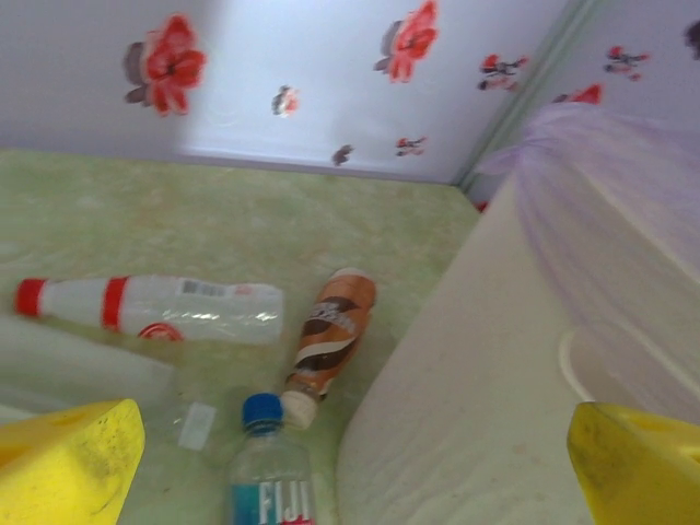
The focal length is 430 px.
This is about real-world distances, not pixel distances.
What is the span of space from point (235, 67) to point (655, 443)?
1.867ft

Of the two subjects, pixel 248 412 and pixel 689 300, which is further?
pixel 248 412

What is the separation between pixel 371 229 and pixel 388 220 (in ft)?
0.17

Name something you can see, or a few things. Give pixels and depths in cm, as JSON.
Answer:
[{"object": "red-banded bottle", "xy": [153, 308], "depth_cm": 34.3}, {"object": "brown-swirled bottle", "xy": [334, 328], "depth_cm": 39.0}, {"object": "blue-capped bottle", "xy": [268, 481], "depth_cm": 27.4}]

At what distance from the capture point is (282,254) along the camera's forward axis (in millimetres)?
516

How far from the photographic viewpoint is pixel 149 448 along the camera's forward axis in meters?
0.31

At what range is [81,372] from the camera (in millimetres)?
274

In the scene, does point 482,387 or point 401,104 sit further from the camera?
point 401,104

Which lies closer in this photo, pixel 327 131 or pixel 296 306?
pixel 296 306

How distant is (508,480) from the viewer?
184mm

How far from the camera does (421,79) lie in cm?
67.6

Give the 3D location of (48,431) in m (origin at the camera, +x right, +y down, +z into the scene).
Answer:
(-0.053, 0.030, 0.074)

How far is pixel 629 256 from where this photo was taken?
0.452 feet

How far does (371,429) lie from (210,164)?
45.5 cm

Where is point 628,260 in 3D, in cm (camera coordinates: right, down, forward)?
(9.0, 0.0, 13.8)

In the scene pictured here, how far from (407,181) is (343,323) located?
0.48m

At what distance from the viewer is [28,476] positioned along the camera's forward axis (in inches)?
2.50

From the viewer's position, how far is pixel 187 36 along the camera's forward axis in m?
0.48
